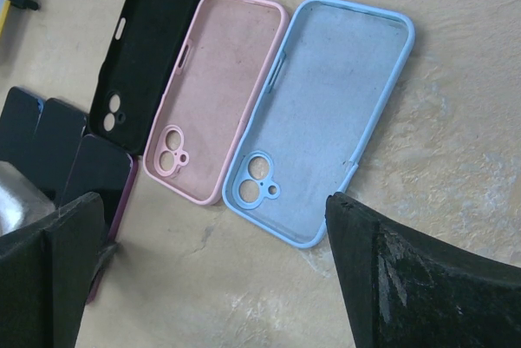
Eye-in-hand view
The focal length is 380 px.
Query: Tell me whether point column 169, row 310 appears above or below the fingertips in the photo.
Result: In the photo, point column 169, row 310 is below the fingertips.
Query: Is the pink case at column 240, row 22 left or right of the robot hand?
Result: It's right for the pink case at column 240, row 22.
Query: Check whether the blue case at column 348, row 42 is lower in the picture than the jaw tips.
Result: No.
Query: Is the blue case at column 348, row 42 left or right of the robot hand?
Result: It's right for the blue case at column 348, row 42.
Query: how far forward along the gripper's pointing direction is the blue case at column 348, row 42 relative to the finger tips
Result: 12.2 cm from the fingertips.
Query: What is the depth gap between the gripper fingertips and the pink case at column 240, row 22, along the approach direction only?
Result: 17.0 cm ahead.
